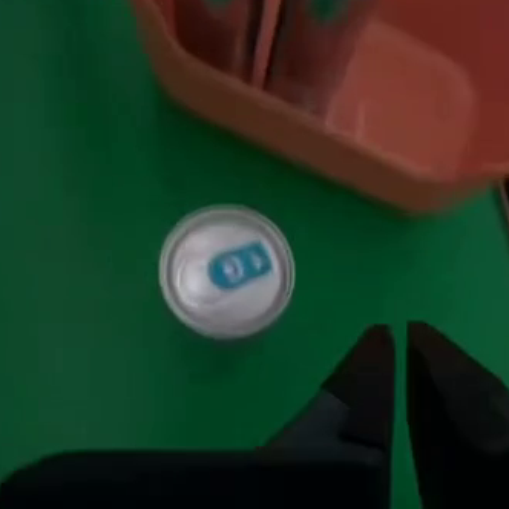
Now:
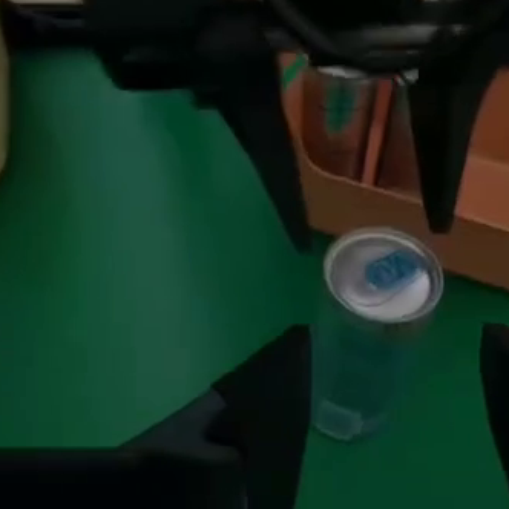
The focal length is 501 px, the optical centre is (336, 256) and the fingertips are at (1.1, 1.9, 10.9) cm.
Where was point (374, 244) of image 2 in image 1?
[220, 226]
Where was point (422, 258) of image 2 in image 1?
[278, 249]
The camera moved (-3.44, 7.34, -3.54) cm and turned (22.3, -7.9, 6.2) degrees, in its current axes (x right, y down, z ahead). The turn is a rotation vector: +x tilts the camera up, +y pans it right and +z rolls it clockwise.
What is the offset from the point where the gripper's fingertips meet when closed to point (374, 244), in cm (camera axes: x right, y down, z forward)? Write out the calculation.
Same point in image 1: (220, 226)
Lens distortion: small
Without the rotation = (220, 226) rotated by (-22.3, 7.9, -6.2) degrees = (295, 435)
Shift in y = 435 - 244 = 191 px
Pixels from centre = 435 - 256 = 179 px
Depth = (focal length * move down - pixels from centre * move ahead) / shift = (501 * 7.34 - 179 * (-3.54)) / 191 = (3677.34 - (-633.66)) / 191 = 4311 / 191 = 22.6 cm
Right of the camera = (x - centre x) * depth / focal length = (374 - 336) * 22.6 / 501 = 1.7 cm
Down from the camera = (y - centre y) * depth / focal length = (244 - 256) * 22.6 / 501 = -0.5 cm
Offset = (right, down, depth) - fingertips = (1.7, -0.5, 22.6) - (1.1, 1.9, 10.9) = (0.6, -2.4, 11.7) cm
Is that point where the fingertips would close? no
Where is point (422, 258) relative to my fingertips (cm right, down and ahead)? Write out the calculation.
Same point in image 1: (278, 249)
Lens distortion: small
Without the rotation = (278, 249) rotated by (-22.3, 7.9, -6.2) degrees = (357, 456)
Shift in y = 456 - 258 = 198 px
Pixels from centre = 456 - 256 = 200 px
Depth = (focal length * move down - pixels from centre * move ahead) / shift = (501 * 7.34 - 200 * (-3.54)) / 198 = (3677.34 - (-708)) / 198 = 4385.34 / 198 = 22.1 cm
Right of the camera = (x - centre x) * depth / focal length = (422 - 336) * 22.1 / 501 = 3.8 cm
Down from the camera = (y - centre y) * depth / focal length = (258 - 256) * 22.1 / 501 = 0.1 cm
Offset = (right, down, depth) - fingertips = (3.8, 0.1, 22.1) - (1.1, 1.9, 10.9) = (2.7, -1.8, 11.2) cm
Is that point where the fingertips would close? no
